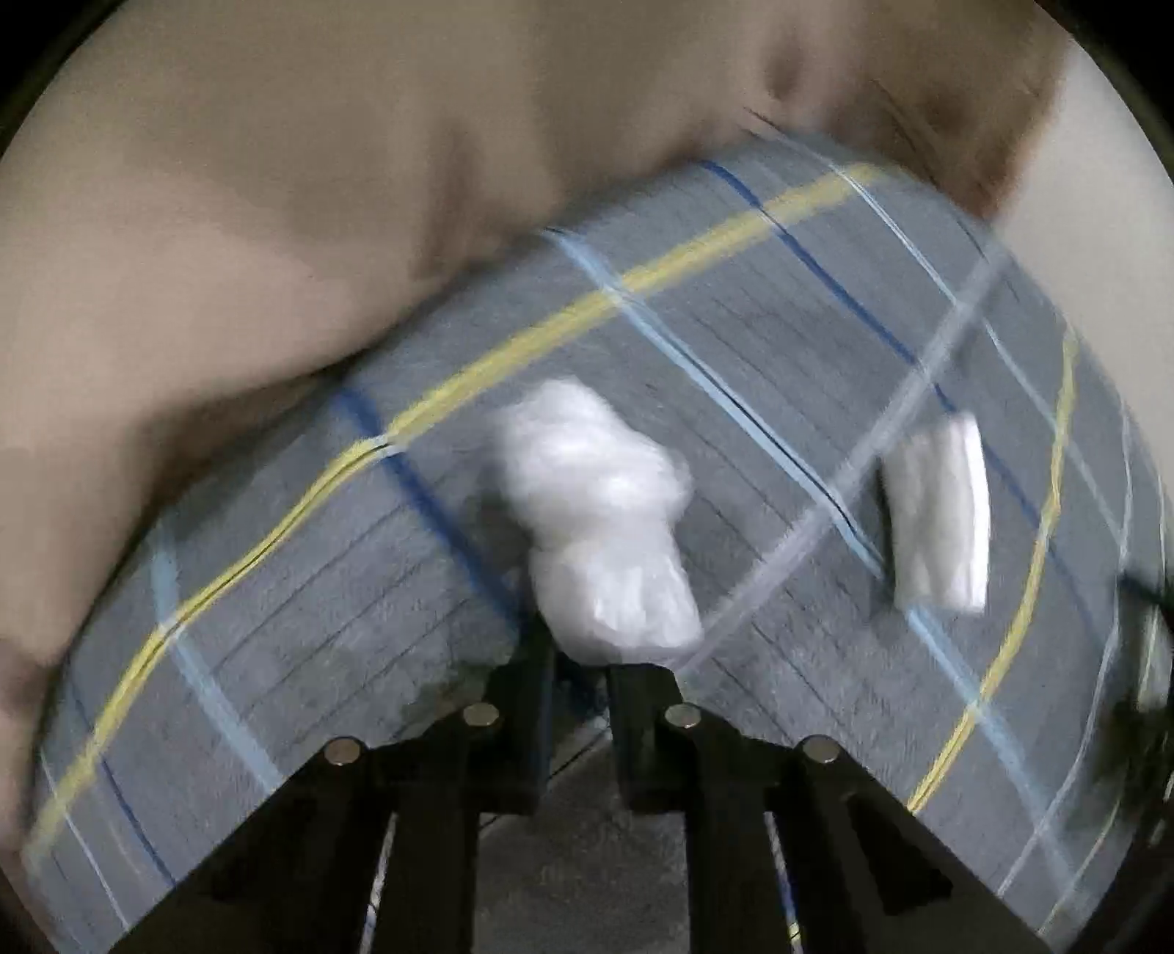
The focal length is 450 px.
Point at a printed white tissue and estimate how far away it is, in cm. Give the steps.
Location: (596, 492)
Endpoints: (528, 526), (679, 515)
Span in pixels = sqrt((679 - 528)**2 + (526 - 515)**2) = 151 px
Real span ~ 3.8 cm
Depth = focal length * real span / span in pixels = 450 * 3.8 / 151 = 11.3 cm
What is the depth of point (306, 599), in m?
0.116
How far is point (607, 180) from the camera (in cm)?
14.6
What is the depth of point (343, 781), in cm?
5.8
